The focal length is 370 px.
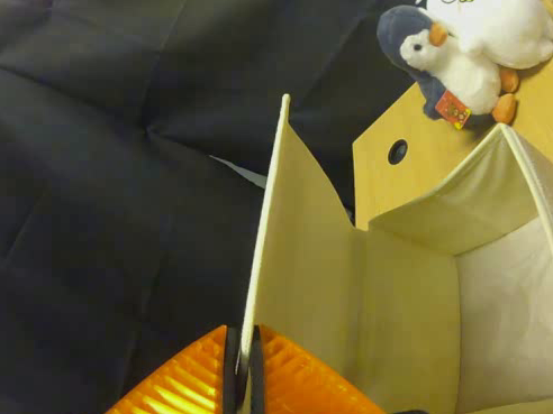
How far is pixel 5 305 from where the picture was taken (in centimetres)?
55.2

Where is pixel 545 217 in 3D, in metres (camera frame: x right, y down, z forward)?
(0.161, 0.010, 0.177)

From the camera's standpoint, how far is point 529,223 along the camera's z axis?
312mm

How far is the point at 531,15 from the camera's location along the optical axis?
327mm

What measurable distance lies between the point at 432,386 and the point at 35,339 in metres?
0.665

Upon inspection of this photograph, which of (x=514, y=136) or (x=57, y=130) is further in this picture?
(x=57, y=130)

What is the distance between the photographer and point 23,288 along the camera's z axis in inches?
23.20

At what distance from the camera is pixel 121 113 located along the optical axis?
951 millimetres

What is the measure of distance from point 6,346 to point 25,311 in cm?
9.5

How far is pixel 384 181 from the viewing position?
70.0 centimetres

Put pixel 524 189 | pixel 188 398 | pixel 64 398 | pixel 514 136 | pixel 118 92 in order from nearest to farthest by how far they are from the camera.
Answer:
1. pixel 188 398
2. pixel 514 136
3. pixel 524 189
4. pixel 64 398
5. pixel 118 92

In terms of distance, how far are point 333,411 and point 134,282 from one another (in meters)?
0.726

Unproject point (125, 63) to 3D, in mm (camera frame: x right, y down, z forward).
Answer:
(-382, -420, 819)

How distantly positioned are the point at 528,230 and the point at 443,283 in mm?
110

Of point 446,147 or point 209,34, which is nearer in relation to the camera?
point 446,147

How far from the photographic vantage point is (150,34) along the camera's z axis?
2.464 feet

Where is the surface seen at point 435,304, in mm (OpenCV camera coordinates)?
(159, 113, 333)

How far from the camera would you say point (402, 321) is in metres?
0.299

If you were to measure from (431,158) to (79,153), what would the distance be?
2.580 ft

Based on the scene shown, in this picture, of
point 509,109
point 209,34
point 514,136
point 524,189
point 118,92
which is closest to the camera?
point 514,136

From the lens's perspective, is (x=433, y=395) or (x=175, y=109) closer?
(x=433, y=395)

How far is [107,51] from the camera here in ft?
2.594

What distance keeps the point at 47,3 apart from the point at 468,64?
3.138 feet
